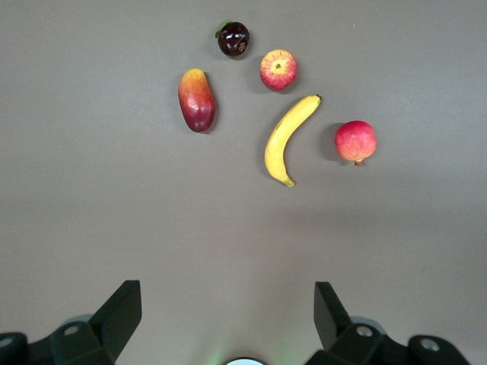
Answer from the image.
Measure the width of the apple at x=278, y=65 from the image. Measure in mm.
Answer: 69 millimeters
